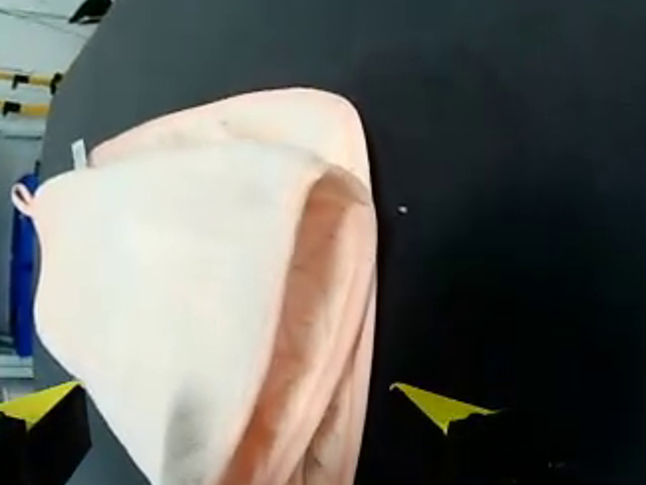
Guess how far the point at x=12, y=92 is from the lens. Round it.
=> 163 centimeters
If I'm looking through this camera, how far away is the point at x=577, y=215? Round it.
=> 9 centimeters
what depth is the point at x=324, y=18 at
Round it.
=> 15 centimeters
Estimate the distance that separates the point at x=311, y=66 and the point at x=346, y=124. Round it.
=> 4 centimeters
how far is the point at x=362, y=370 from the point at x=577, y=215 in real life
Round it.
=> 8 centimeters
